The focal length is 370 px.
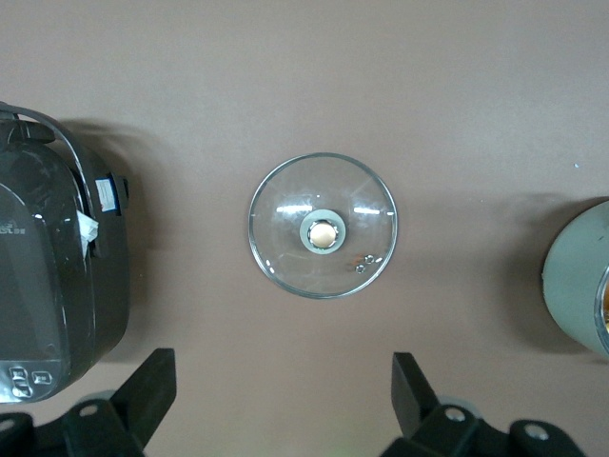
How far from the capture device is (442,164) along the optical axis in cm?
57.8

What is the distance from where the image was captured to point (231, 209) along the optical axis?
603 millimetres

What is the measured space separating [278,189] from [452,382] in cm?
45.0

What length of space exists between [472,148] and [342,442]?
1.836ft

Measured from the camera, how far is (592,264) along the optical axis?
49.0 centimetres

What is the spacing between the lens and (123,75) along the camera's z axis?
571 millimetres

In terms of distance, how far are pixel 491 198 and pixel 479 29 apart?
0.253 meters

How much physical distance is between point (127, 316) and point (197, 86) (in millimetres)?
384

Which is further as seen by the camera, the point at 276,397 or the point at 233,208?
the point at 276,397

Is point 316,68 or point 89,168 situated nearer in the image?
point 89,168

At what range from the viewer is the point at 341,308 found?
627 mm

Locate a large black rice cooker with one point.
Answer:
(49,287)

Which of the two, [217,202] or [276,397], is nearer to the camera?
[217,202]

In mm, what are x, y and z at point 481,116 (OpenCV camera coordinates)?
(267, -178, 563)

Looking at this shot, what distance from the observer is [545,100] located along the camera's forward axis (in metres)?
0.556

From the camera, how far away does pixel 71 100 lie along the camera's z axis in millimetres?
581

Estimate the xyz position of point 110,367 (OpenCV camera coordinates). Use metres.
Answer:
(-0.356, 0.244, 0.663)

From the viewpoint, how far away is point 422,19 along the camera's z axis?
1.780ft
